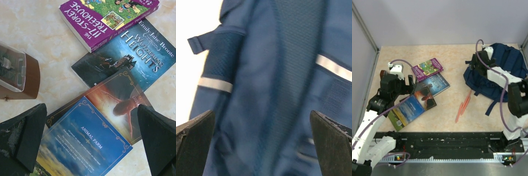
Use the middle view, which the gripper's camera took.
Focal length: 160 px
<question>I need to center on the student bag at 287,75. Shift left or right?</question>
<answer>Right</answer>
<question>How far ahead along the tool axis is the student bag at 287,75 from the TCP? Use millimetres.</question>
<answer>Approx. 49 millimetres</answer>
